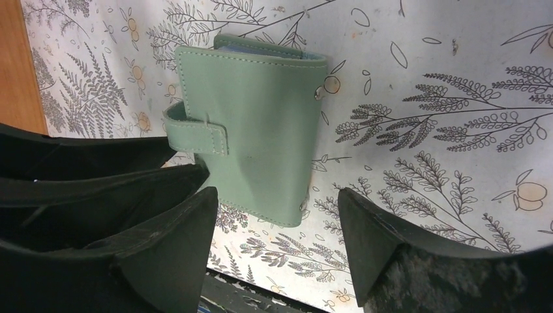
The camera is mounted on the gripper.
Q1. How far forward, along the gripper's axis, is the card holder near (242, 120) from the tips of the jaws? Report lengths in m.
A1. 0.032

Q2. Where does the card holder sit, left or right, with respect to the gripper?
A2. left

Q3. Are my fingertips within 0.042 m of the snap strap?
A3. no

